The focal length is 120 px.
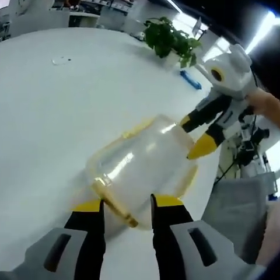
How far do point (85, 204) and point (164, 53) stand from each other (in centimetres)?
75.5

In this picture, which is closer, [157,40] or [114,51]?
[114,51]

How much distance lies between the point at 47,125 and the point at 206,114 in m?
0.290

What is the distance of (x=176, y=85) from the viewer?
539mm

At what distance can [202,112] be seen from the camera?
0.209 m

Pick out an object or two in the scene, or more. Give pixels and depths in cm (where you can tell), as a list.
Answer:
- white table (12,128)
- clear plastic food container (140,163)
- small clear scrap (61,60)
- yellow latch (114,201)
- potted plant (169,38): 47.2 cm

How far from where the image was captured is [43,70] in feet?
0.725

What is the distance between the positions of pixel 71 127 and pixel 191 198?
0.972 feet

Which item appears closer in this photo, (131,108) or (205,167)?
(131,108)

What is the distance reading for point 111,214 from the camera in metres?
0.159

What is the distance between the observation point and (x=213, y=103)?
0.194 m

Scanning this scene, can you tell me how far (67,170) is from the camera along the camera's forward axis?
0.523 feet

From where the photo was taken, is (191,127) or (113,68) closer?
(191,127)

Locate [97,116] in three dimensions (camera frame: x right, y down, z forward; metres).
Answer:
(-0.085, -0.048, 0.235)

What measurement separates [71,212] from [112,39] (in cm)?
87.5

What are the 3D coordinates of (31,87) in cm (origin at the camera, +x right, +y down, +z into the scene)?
(-24.4, -12.3, 18.3)

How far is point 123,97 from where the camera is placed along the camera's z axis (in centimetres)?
30.4

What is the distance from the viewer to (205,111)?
0.674 feet
